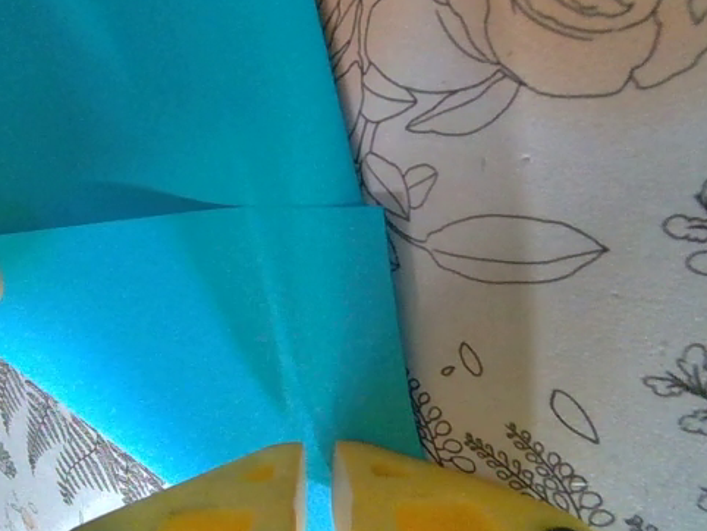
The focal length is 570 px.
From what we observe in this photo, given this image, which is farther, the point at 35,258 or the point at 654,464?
the point at 35,258

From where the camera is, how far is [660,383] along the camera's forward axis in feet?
0.199

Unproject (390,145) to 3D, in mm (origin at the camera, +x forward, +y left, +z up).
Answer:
(71, -5, 15)

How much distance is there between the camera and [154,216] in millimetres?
99

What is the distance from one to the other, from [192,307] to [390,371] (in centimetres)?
4.0

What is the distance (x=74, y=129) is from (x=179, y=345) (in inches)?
1.75

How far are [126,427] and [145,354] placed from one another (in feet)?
0.061

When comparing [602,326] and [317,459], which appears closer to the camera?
[602,326]

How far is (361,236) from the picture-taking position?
77 millimetres

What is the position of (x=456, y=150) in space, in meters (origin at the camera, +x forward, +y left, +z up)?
(0.066, -0.012, 0.013)

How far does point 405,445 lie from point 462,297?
0.026 meters

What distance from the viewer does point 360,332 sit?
0.269 feet

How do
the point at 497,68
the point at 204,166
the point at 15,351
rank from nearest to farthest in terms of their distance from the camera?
the point at 497,68 < the point at 204,166 < the point at 15,351

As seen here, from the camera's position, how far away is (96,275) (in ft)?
0.349

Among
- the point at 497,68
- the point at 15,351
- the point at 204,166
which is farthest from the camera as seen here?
the point at 15,351

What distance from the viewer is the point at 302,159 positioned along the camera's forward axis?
0.258 feet

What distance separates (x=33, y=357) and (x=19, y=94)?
0.171 feet

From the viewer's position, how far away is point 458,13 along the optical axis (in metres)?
0.061

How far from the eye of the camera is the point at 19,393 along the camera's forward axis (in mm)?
179

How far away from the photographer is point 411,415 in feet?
0.268

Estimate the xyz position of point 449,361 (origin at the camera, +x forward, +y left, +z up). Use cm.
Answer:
(7.6, -1.2, -1.2)

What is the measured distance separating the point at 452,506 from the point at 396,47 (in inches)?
2.21

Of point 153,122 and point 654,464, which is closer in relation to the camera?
point 654,464
